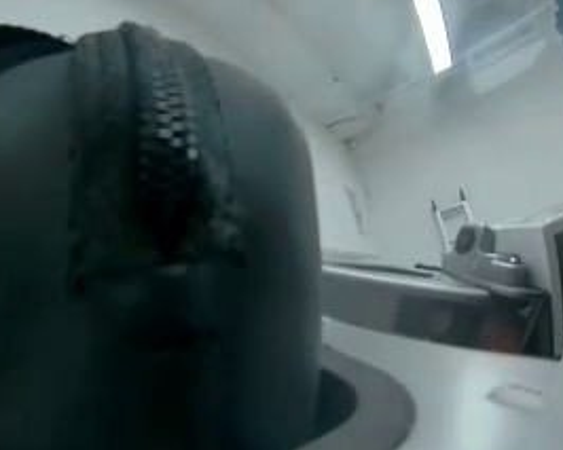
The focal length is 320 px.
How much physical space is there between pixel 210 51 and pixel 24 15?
4.604 ft

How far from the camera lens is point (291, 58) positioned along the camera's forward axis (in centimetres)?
270.2

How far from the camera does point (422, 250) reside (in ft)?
12.87

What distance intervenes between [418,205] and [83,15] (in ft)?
12.73

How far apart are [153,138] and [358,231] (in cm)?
355.5

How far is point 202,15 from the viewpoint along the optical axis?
2.01 m

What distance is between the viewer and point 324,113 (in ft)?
11.87

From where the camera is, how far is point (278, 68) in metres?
2.78

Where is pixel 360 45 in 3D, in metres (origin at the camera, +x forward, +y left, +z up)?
(2.825, -0.830, 1.591)

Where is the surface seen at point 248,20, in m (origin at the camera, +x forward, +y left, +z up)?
(2.189, 0.149, 1.558)

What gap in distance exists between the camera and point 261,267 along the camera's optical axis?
67 millimetres

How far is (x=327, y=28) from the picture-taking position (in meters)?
2.52

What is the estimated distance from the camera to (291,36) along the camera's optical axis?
2484 millimetres

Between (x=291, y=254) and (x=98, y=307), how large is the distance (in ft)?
0.13
